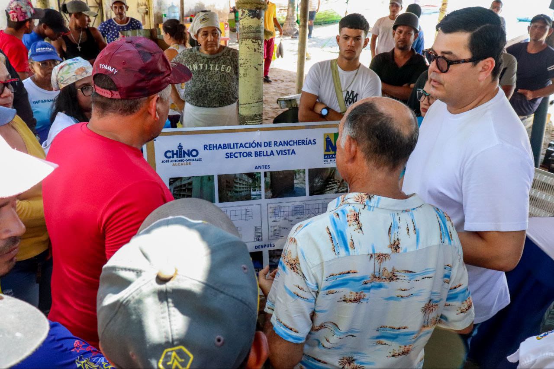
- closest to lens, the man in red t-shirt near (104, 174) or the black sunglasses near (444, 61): The man in red t-shirt.
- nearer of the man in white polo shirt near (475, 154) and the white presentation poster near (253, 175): The man in white polo shirt.
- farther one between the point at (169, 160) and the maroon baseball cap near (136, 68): The point at (169, 160).
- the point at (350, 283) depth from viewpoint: 1.30m.
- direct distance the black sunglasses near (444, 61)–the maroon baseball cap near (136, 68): 0.85m.
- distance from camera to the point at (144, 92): 1.43m.
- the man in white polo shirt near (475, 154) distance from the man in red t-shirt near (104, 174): 0.94m.
